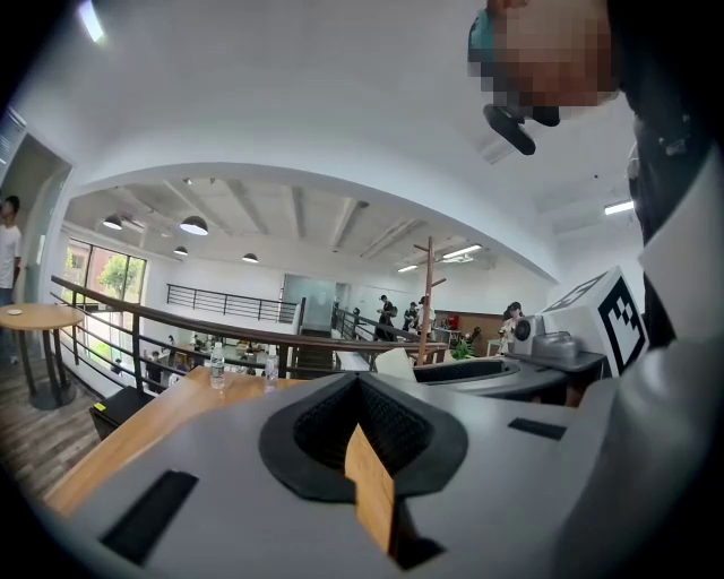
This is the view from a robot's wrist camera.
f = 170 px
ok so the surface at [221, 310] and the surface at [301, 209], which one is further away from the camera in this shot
The surface at [221, 310]
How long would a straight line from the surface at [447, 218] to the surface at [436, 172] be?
~0.51 m
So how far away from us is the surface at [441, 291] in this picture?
~5.45 m
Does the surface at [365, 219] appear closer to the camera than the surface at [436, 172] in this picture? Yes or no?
No
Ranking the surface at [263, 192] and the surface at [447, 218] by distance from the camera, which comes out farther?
The surface at [263, 192]
